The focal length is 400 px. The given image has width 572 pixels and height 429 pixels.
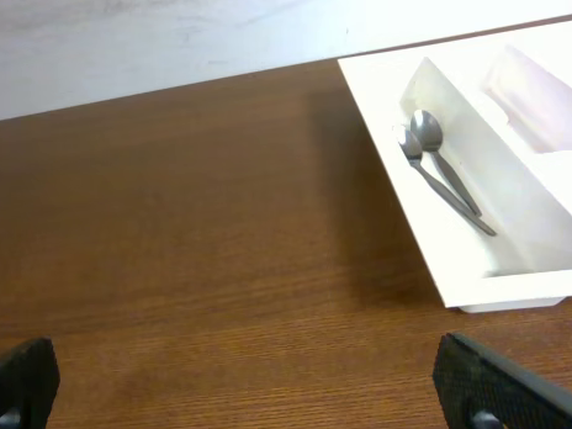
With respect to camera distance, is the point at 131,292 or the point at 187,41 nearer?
the point at 131,292

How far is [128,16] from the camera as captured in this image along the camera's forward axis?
518 mm

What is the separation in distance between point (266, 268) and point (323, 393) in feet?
0.341

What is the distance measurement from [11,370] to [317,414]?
186mm

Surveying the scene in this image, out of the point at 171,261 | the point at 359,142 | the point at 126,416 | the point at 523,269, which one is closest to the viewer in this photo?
the point at 126,416

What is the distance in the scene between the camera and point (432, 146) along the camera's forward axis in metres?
0.386

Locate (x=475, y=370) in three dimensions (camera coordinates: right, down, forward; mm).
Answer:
(38, 31, 83)

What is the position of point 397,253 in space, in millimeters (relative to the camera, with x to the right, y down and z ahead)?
(82, 29, 305)

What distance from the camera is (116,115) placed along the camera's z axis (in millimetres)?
540

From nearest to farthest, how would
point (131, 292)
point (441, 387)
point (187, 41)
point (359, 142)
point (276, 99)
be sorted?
point (441, 387)
point (131, 292)
point (359, 142)
point (276, 99)
point (187, 41)

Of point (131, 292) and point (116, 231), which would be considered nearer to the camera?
point (131, 292)

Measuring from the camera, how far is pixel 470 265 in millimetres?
288

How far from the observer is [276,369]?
247mm

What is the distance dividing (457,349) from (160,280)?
259 mm

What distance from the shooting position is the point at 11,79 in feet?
1.785

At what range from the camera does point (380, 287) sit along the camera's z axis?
284 mm

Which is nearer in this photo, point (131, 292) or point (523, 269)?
point (523, 269)

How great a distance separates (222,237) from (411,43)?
0.442 m

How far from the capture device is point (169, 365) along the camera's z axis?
0.834 ft

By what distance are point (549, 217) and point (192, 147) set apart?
1.110ft

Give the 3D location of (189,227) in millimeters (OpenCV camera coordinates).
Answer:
(-87, 12, 351)

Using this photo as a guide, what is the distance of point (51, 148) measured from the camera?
49.3 cm

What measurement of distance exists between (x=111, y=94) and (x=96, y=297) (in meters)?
0.390
